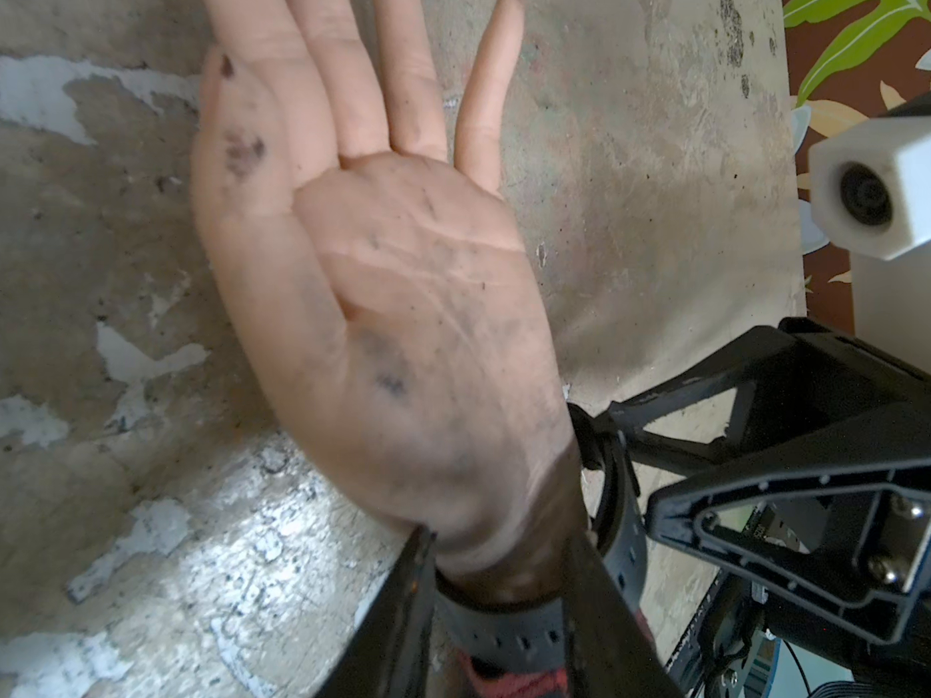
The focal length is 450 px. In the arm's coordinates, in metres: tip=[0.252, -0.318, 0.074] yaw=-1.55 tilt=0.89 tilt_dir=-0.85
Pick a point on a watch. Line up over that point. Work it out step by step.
Watch: at (527, 646)
Spot straight below the gripper: (469, 538)
Offset right in the image ≈ 0.015 m
Offset up in the image ≈ -0.027 m
Image right, in the arm's axes = (cos(yaw), sin(yaw)) = (cos(-1.55), sin(-1.55)) = (0.021, -1.000)
Image up, in the arm's axes = (-sin(yaw), cos(yaw)) = (1.000, 0.021)
Move = offset right · image right + offset up · image up = 0.015 · (0.021, -1.000) + (-0.027) · (1.000, 0.021) = (-0.027, -0.016) m
New position = tip + move = (0.252, -0.318) + (-0.027, -0.016) = (0.225, -0.334) m
Distance to move = √((-0.027)² + (-0.016)²) = 0.031 m
Lined up already (within 0.02 m)? 0.031 ≥ 0.02, so no
